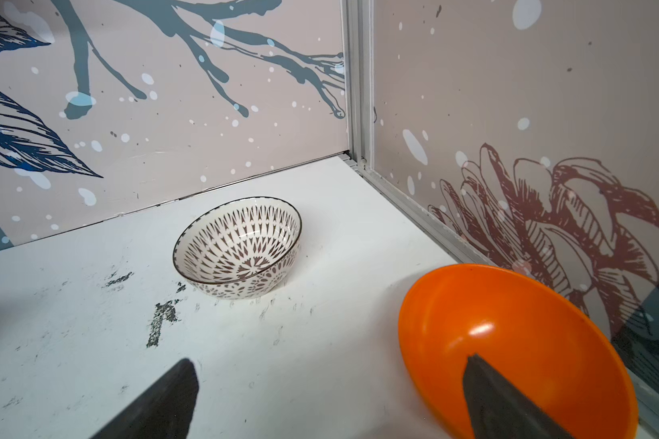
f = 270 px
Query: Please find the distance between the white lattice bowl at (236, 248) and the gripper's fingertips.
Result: about 22.0 cm
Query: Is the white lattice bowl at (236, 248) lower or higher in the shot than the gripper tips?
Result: higher
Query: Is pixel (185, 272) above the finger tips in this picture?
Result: yes
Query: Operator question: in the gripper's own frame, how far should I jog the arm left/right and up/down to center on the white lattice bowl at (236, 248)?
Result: left by 9.7 cm; down by 7.3 cm
